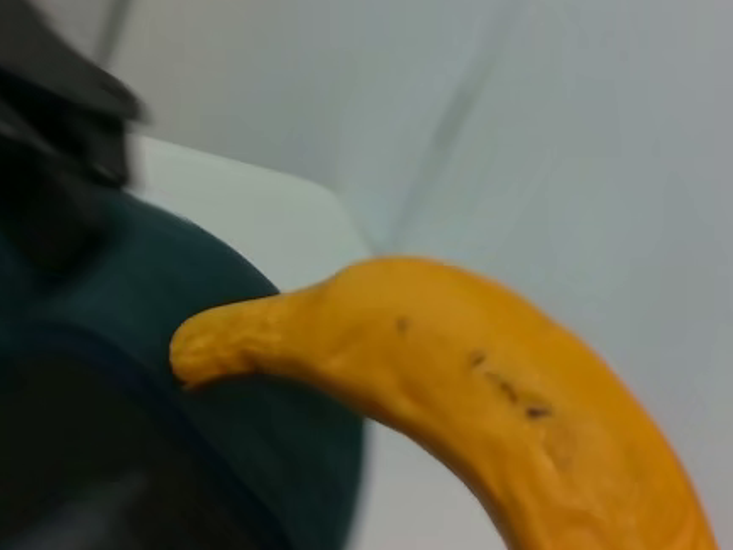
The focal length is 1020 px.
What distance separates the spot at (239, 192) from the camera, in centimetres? ~83.0 centimetres
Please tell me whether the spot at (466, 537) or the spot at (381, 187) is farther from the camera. the spot at (381, 187)
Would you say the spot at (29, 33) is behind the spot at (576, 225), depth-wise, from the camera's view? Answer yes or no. no
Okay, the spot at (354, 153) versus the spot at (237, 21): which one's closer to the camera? the spot at (354, 153)
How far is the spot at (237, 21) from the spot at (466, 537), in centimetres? ~66.5 centimetres
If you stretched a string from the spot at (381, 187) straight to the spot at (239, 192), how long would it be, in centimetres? ~12.1 centimetres
